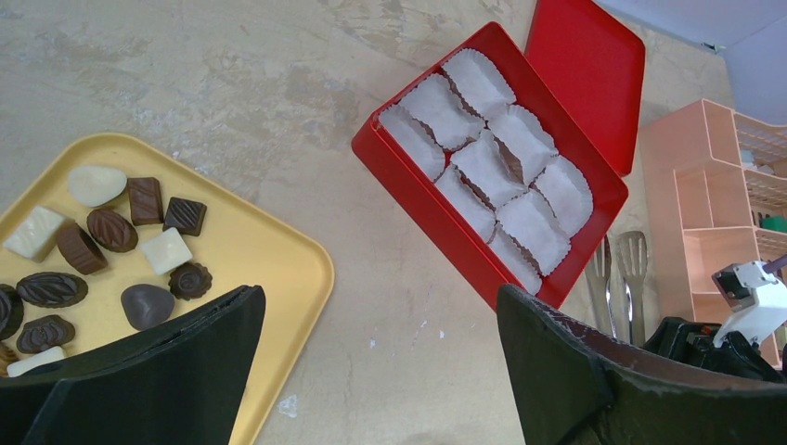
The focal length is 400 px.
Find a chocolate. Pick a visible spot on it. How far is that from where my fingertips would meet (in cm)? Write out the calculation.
Where the fingertips would meet: at (378, 293), depth ~ 14.8 cm
Chocolate: at (113, 232), depth ~ 28.1 cm
Ahead = object depth - fingertip depth = 28.1 - 14.8 = 13.3 cm
Right of the fingertips ~ -19.6 cm
Down from the fingertips ~ -2.1 cm
Total distance = sqrt(ahead**2 + right**2 + down**2) = sqrt(13.3**2 + (-19.6)**2 + (-2.1)**2) = 23.8 cm
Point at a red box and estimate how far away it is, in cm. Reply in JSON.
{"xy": [378, 150], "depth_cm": 35.6}
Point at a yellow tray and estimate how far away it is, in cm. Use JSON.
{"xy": [252, 250], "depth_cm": 33.0}
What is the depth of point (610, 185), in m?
0.457
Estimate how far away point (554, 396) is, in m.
0.095
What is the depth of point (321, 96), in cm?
38.7
